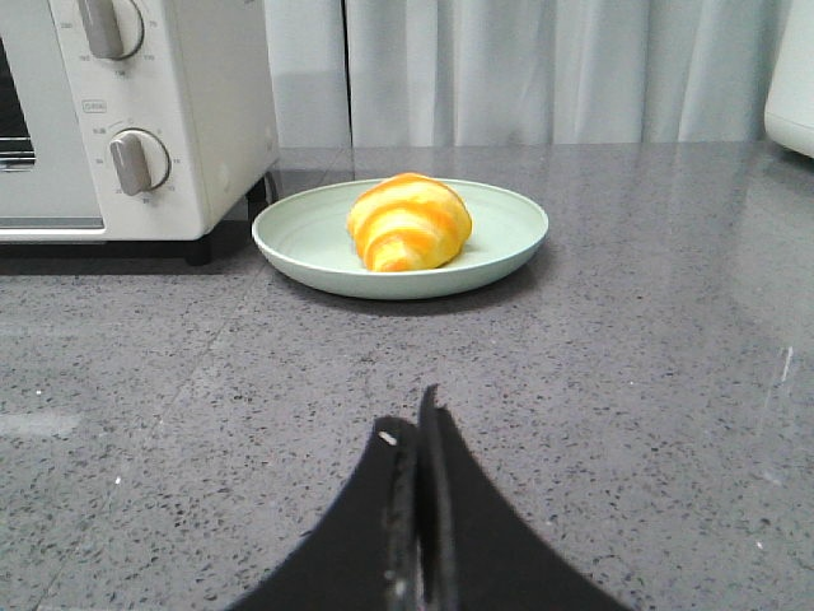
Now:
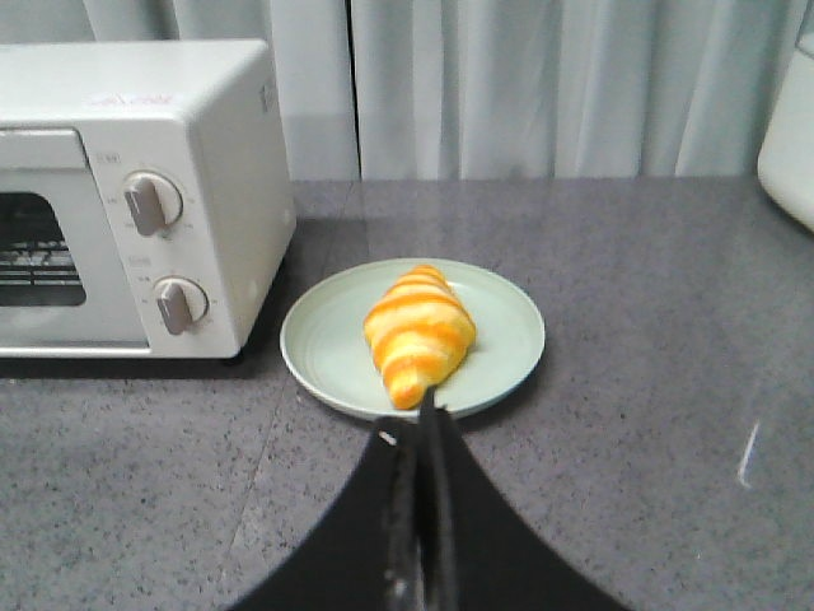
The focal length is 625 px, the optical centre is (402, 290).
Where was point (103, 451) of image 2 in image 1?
[38, 326]
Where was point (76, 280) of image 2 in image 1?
[25, 140]
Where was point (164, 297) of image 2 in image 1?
[119, 141]
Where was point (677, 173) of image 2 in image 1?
[680, 139]
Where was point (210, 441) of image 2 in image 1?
[164, 318]
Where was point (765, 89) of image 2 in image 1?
[766, 48]
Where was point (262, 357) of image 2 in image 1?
[233, 259]
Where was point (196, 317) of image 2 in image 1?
[155, 181]
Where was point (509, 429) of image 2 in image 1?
[509, 308]
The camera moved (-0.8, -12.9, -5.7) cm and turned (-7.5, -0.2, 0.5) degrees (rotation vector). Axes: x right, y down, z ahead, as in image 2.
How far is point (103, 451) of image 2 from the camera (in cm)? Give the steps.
Same point in image 1: (38, 326)
Lens distortion: small
Corrected for the turn = (38, 326) rotated by (7.5, 0.2, -0.5) degrees = (41, 247)
Disparity in y = 247 - 451 = -204 px
Pixels from centre = 247 - 290 = -43 px
Depth = (focal length * move down - pixels from centre * move ahead) / disparity = (625 * (-12.9) - (-43) * (-5.7)) / (-204) = (-8062.5 - 245.1) / (-204) = -8307.6 / (-204) = 40.7 cm
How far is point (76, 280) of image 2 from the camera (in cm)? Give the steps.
Same point in image 1: (25, 140)
Lens distortion: small
Corrected for the turn = (25, 140) rotated by (7.5, 0.2, -0.5) degrees = (11, 54)
Disparity in y = 54 - 280 = -226 px
Pixels from centre = 54 - 290 = -236 px
Depth = (focal length * move down - pixels from centre * move ahead) / disparity = (625 * (-12.9) - (-236) * (-5.7)) / (-226) = (-8062.5 - 1345.2) / (-226) = -9407.7 / (-226) = 41.6 cm
